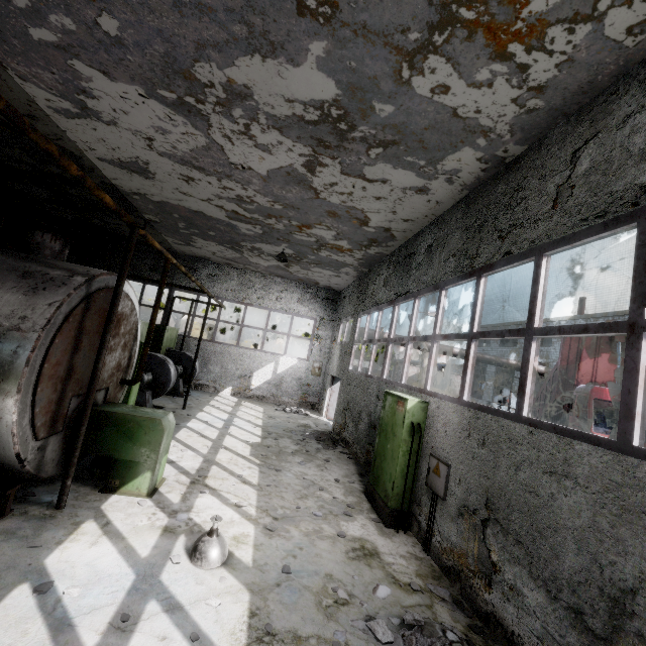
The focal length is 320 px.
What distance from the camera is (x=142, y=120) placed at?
6.51 m

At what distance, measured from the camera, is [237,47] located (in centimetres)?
448

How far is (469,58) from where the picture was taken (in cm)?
399

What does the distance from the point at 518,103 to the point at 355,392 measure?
9.17 meters

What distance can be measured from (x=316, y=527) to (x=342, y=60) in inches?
287

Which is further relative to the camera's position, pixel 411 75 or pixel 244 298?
pixel 244 298

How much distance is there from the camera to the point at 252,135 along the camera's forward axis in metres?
6.30

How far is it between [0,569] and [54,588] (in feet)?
2.27

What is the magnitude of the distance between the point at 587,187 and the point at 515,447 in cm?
339

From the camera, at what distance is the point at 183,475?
6.69 metres

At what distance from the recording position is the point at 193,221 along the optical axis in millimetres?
11859

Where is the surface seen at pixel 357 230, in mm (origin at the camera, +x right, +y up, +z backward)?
(1055, 2797, -9781)

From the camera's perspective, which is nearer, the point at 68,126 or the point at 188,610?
the point at 188,610

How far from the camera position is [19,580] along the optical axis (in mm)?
3445

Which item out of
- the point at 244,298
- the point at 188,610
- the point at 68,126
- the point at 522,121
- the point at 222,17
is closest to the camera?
the point at 188,610

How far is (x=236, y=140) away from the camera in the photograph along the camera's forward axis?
6562mm

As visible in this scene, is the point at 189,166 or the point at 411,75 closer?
the point at 411,75

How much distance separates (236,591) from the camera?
3883 millimetres

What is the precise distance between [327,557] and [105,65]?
8.57 metres

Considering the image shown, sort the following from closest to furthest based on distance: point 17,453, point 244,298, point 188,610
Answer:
point 188,610, point 17,453, point 244,298

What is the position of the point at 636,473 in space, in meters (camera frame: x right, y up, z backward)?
(2.79, -1.34, -2.87)

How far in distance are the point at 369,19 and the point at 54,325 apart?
5.68 meters

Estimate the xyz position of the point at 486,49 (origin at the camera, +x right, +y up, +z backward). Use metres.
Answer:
(1.95, 3.26, -3.86)
